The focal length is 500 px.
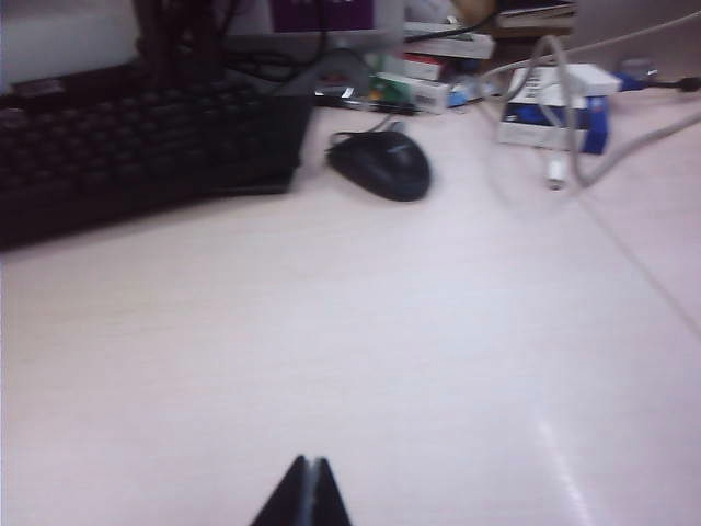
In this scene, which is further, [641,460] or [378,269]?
[378,269]

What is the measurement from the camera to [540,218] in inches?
14.86

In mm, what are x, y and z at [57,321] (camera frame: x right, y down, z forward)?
(-184, 35, 305)

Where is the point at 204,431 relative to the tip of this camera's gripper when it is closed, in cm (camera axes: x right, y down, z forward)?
(-6.6, 4.3, 14.7)

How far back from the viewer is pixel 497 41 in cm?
63.9

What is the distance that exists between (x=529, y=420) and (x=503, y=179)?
0.24 metres

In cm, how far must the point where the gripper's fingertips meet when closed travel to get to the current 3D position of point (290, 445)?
14.8

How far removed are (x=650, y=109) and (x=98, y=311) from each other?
1.852 feet

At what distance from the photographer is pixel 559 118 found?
47.0 centimetres

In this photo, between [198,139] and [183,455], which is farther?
[198,139]

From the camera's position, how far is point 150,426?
24.4 centimetres

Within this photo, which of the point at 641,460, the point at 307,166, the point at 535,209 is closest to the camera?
the point at 641,460

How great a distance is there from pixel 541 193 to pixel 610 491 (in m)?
0.25

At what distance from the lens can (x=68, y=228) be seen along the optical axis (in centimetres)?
38.3

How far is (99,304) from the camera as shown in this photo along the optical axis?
317 millimetres

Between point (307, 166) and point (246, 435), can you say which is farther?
point (307, 166)

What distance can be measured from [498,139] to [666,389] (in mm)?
296

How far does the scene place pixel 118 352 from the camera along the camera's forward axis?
0.930ft

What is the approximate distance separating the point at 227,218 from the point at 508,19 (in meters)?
0.45

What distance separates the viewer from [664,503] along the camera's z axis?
8.10 inches

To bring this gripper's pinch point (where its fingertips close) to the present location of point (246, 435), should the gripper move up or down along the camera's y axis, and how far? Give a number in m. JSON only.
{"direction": "down", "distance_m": 0.044}

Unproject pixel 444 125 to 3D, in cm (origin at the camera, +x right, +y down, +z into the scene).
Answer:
(8.9, -14.6, 52.5)

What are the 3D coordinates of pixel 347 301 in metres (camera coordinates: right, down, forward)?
(-0.008, 0.024, 0.310)

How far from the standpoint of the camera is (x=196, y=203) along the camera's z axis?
411 millimetres

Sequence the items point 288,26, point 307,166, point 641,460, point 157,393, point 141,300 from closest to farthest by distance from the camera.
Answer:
point 641,460
point 157,393
point 141,300
point 307,166
point 288,26

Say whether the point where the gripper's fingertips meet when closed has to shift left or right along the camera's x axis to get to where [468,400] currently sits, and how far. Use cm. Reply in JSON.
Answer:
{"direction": "right", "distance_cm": 6.4}

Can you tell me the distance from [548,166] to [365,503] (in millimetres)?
343
